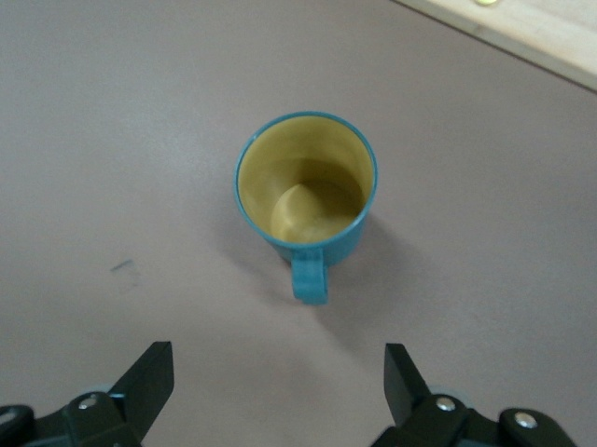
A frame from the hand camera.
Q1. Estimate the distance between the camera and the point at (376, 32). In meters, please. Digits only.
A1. 0.340

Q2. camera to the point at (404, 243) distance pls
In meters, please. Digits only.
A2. 0.283

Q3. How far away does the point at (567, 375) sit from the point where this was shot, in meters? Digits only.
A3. 0.246

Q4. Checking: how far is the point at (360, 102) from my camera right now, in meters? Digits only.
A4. 0.321

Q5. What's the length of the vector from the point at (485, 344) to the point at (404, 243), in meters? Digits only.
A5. 0.091

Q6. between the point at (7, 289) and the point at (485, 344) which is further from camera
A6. point at (7, 289)

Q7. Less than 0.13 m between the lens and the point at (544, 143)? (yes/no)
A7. no

